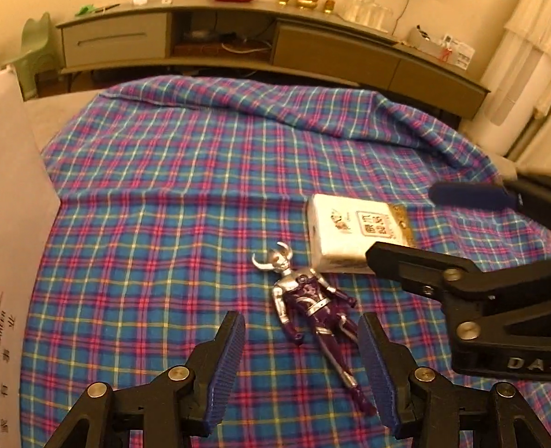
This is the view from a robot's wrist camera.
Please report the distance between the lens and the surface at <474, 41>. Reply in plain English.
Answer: I'd say 118.3 cm.
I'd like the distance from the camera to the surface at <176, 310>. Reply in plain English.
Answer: It's roughly 15.3 cm from the lens.
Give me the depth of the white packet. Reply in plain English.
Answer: 17.3 cm.
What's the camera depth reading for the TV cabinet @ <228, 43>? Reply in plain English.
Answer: Depth: 118.6 cm.
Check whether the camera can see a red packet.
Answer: No.
